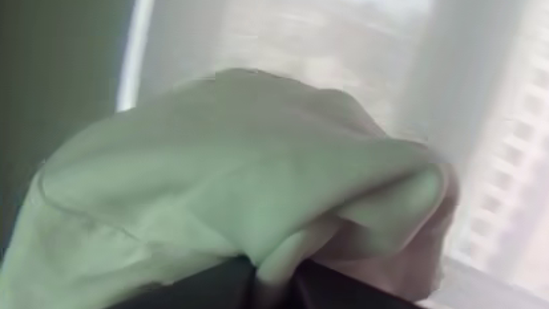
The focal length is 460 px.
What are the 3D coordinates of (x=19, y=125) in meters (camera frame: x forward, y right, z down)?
(1.021, -0.638, -0.072)

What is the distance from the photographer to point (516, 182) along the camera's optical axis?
0.59 meters

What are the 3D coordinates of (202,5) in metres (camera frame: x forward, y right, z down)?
(0.737, -0.120, -0.250)

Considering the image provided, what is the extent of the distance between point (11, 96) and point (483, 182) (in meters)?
1.06

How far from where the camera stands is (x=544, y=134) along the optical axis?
1.828 ft

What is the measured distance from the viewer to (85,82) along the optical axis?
2.917 ft

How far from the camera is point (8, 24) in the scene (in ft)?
3.20

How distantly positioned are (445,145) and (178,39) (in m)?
0.48

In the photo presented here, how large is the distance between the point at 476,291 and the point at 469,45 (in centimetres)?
37.5

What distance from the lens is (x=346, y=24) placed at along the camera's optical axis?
646 mm

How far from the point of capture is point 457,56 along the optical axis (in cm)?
58.9

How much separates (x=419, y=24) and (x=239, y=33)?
0.28 m

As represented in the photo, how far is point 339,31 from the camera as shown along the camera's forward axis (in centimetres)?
65.3

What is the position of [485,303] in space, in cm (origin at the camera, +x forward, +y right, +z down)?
(64.7, 33.6, 23.7)

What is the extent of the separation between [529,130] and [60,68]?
90.6cm

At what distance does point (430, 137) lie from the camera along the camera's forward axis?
631 mm

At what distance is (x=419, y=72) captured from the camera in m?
0.62
